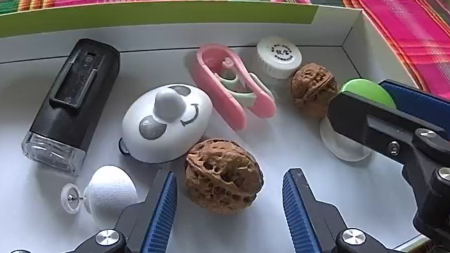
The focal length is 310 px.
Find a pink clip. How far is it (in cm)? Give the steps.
Pixel: (219, 70)
Endpoints: (198, 49), (253, 113)
Apparent span = √((253 − 198)² + (113 − 49)²) = 84 px
True span ≈ 4.3 cm
Distance from the camera = focal length × true span / apparent span = 310 × 4.3 / 84 = 15.9 cm
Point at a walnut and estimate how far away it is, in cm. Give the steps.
Pixel: (222, 175)
Endpoints: (185, 176), (262, 176)
Apparent span = 262 − 185 = 77 px
True span ≈ 3.0 cm
Distance from the camera = focal length × true span / apparent span = 310 × 3.0 / 77 = 12.1 cm
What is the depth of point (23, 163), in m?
0.119
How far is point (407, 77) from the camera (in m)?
0.160
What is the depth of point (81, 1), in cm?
19.6
